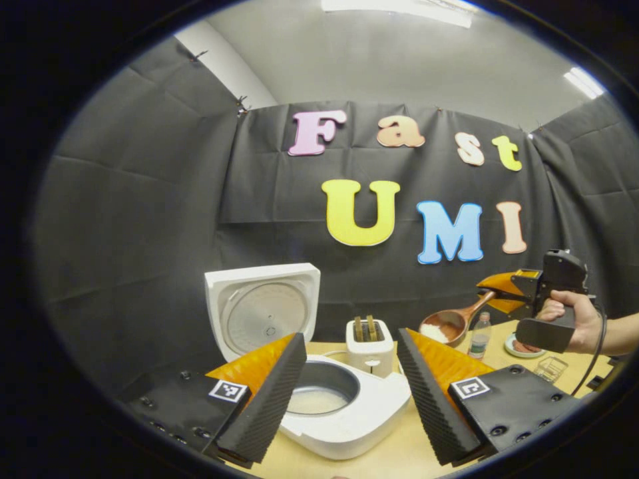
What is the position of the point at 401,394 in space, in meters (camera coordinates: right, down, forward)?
(0.142, 0.339, 0.278)

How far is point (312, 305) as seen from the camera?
0.506 metres

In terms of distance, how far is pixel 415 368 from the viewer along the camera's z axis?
0.087 meters

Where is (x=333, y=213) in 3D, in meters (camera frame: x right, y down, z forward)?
(0.060, -0.133, 0.941)

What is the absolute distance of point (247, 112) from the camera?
1.029 meters

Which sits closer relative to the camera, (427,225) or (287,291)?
(287,291)

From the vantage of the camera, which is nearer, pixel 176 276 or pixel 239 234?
pixel 176 276

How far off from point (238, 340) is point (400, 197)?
34.90 inches

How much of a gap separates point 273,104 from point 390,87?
1.460m

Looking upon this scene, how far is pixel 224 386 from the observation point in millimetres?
67

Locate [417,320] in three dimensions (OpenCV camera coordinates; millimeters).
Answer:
(456, 447, 869)

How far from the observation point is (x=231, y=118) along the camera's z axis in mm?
980

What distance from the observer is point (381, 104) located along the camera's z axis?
3.136 ft

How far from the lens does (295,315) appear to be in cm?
48.1

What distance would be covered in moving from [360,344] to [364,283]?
400mm

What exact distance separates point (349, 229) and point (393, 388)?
2.406 feet

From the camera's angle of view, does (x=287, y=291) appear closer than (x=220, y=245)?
Yes

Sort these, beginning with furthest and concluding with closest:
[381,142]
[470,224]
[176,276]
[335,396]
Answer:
[381,142] > [470,224] > [176,276] > [335,396]

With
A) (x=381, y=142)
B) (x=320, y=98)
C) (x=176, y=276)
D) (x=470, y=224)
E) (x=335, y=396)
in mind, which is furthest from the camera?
(x=320, y=98)

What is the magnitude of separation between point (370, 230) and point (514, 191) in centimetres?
90.8

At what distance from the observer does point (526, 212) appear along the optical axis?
2.495ft

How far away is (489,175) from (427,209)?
0.474 metres

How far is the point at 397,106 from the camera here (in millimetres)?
940
